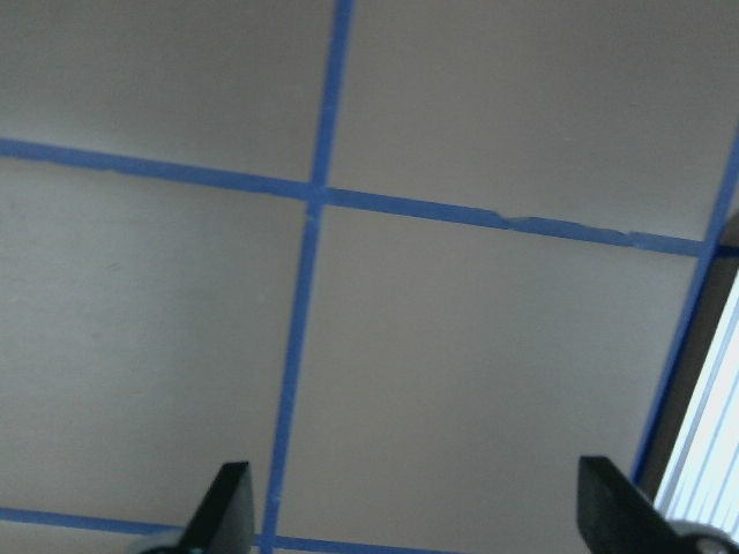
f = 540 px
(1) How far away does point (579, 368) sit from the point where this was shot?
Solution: Around 371 mm.
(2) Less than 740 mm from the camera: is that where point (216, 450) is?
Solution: Yes
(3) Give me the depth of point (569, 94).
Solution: It's roughly 324 mm from the lens.
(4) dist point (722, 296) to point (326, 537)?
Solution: My estimate is 327 mm.
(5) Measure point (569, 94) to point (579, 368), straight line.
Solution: Straight line: 182 mm.
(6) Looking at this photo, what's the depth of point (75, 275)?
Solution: I'd estimate 338 mm.
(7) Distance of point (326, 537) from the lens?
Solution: The depth is 397 mm.
